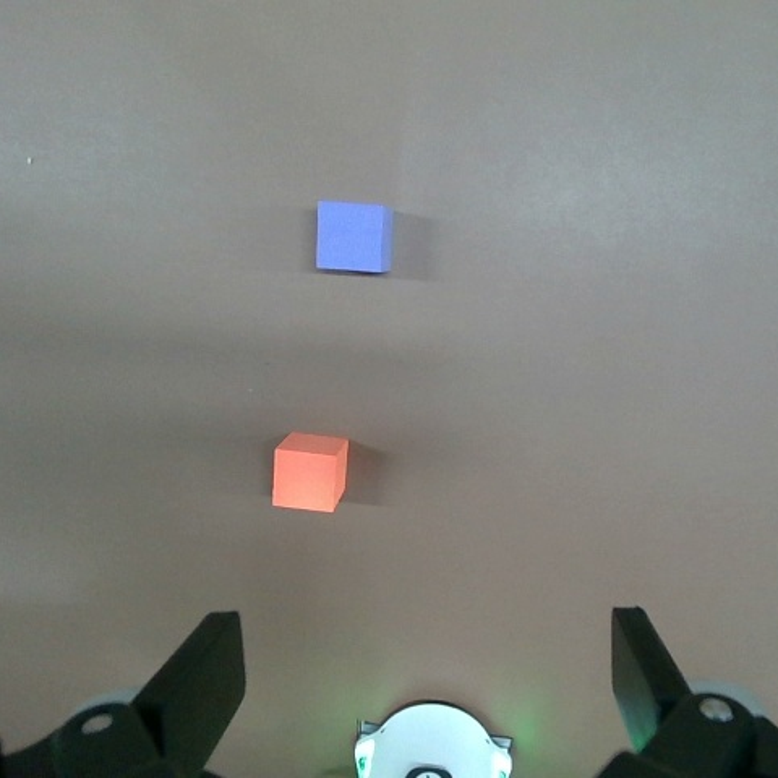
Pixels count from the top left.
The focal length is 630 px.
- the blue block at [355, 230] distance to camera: 57.3cm.
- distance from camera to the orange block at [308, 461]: 62.4cm.
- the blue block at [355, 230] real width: 6.7cm.
